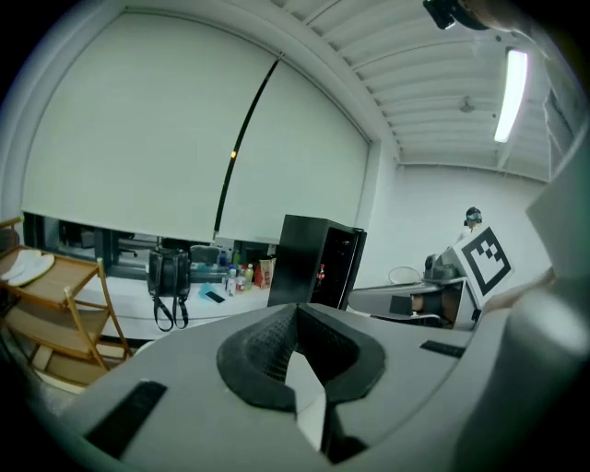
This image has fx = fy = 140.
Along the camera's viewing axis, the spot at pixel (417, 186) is 2060 millimeters out.
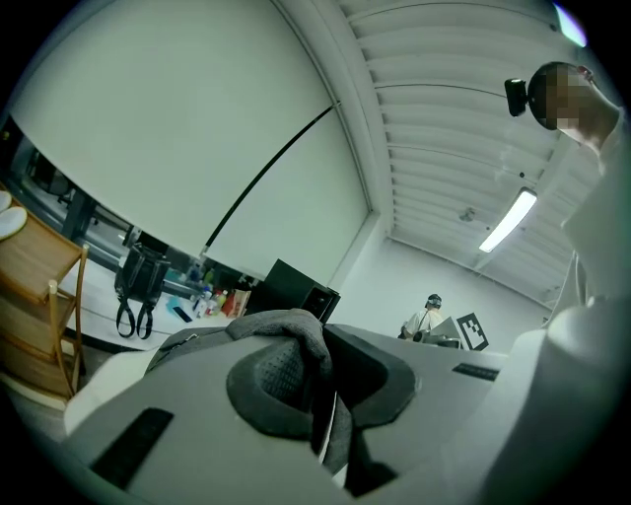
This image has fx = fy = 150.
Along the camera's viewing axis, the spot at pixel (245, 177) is 867 millimeters out.
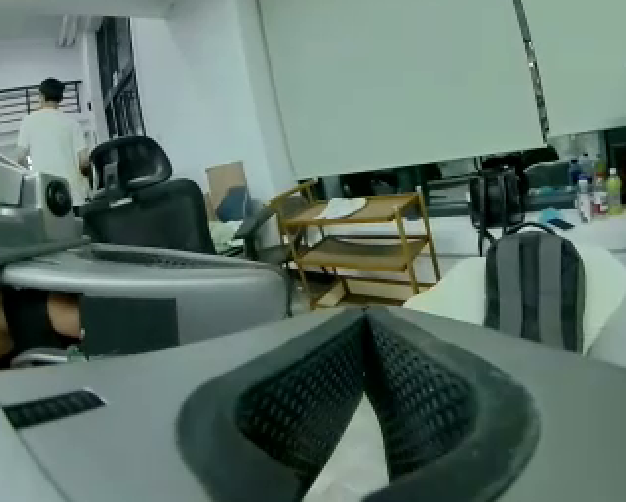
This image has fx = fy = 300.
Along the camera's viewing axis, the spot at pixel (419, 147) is 1481 millimeters out.
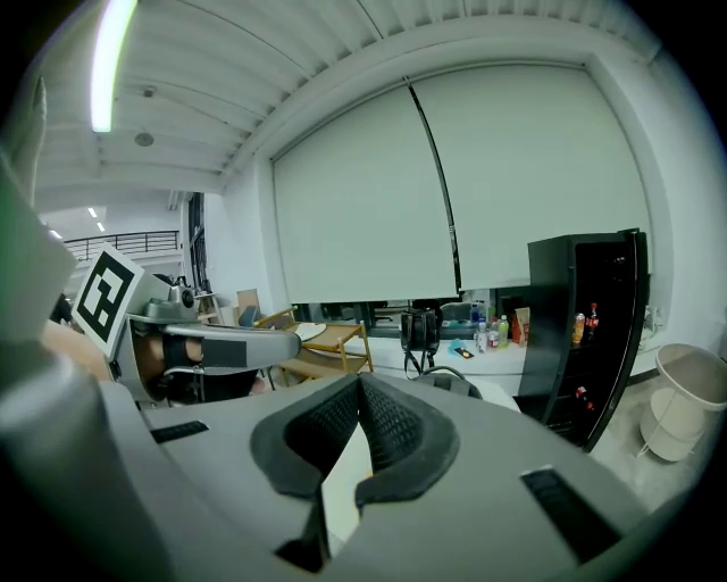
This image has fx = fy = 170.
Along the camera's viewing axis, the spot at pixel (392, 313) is 2035 millimeters out.
